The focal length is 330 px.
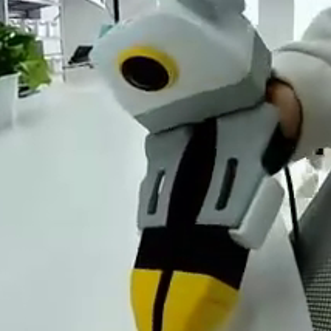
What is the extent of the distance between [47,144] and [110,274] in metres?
0.396

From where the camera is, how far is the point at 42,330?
0.166m

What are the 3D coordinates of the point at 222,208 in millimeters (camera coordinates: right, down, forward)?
(26, 19, 146)

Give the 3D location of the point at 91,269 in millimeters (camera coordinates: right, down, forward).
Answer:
(-53, 73, 222)

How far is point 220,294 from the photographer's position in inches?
5.14

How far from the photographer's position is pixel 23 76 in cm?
76.0

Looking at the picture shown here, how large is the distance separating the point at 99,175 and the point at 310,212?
0.246 meters

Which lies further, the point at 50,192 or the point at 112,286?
the point at 50,192

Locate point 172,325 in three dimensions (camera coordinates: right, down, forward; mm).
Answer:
(3, 69, 129)

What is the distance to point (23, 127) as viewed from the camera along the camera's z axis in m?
0.723

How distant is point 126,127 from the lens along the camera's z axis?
2.082 feet

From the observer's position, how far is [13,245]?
25.6cm

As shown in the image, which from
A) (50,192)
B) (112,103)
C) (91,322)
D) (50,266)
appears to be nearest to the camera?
(91,322)

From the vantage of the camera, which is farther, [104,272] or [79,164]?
[79,164]

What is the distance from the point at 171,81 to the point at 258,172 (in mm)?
59

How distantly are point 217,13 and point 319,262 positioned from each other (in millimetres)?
193

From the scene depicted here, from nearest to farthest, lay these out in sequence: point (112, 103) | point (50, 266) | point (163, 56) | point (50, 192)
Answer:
point (163, 56) < point (50, 266) < point (50, 192) < point (112, 103)

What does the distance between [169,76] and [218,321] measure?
0.377 feet

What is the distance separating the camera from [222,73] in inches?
5.67

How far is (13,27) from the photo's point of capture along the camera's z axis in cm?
74.6

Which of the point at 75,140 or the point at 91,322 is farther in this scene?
the point at 75,140

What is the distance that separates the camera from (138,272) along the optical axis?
6.23 inches
